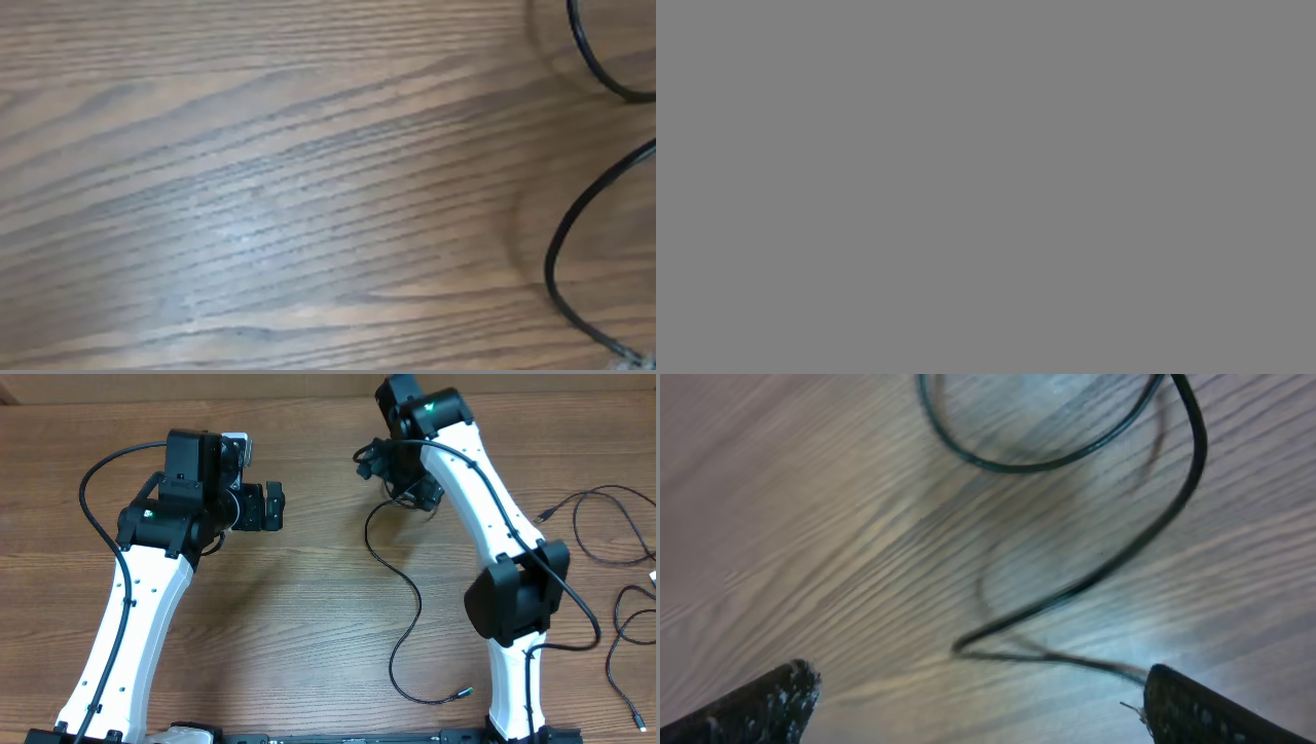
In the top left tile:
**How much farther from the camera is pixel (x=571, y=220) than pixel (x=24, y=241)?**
Around 82 mm deeper.

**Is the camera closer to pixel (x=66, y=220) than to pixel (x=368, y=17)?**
yes

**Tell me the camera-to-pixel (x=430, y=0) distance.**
393 mm or so.

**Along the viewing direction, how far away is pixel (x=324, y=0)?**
Pixel (x=324, y=0) sits about 374 mm away.

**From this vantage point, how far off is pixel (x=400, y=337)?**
Looks like 350 mm.

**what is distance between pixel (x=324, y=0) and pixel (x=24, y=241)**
About 197 mm apart.

